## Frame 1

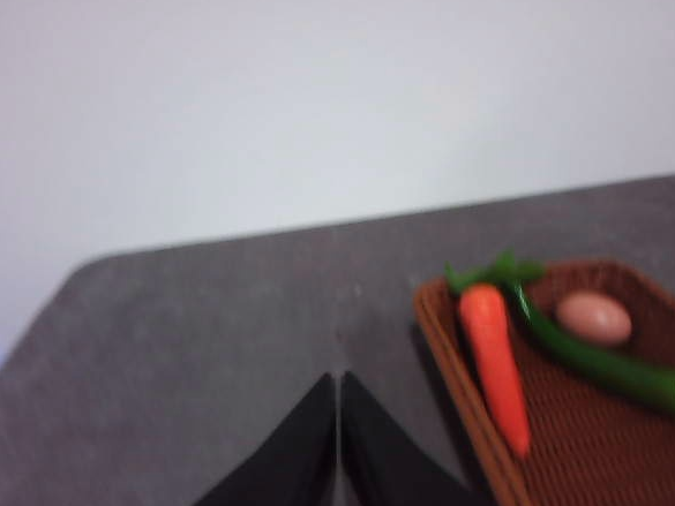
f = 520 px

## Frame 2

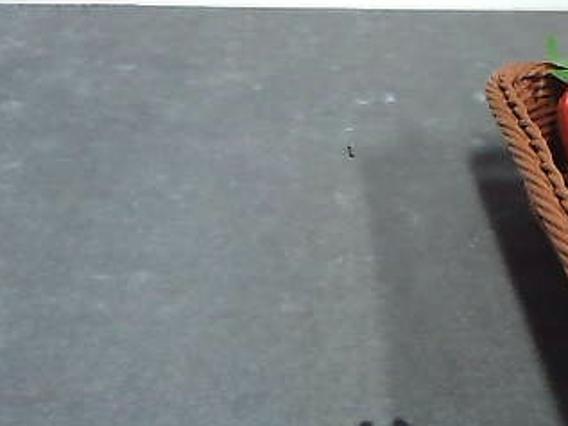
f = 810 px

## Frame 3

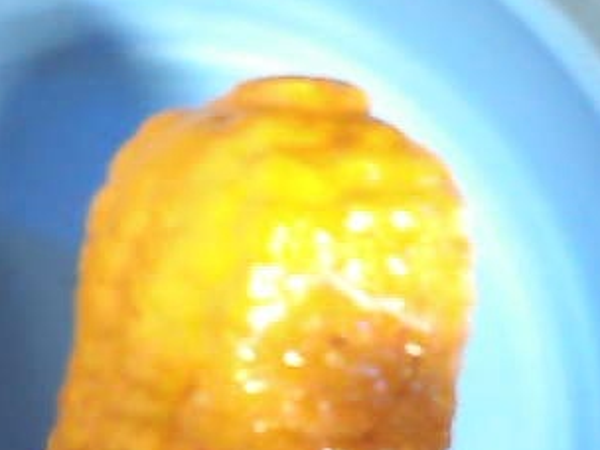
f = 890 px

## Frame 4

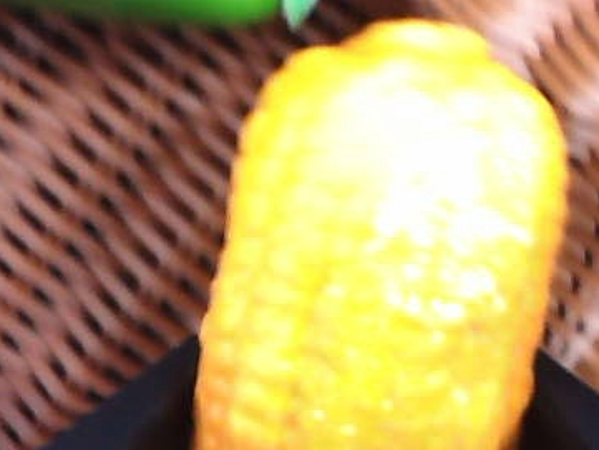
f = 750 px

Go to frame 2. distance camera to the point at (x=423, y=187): 44.5 centimeters
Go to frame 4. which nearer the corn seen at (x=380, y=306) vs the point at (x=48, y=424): the corn seen at (x=380, y=306)
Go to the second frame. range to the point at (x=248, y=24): 69.6 centimeters
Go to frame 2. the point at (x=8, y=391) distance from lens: 31.6 centimeters
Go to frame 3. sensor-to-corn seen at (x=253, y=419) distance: 8.0 centimeters
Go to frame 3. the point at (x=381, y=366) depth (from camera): 8.5 centimeters
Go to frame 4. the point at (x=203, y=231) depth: 14.1 centimeters
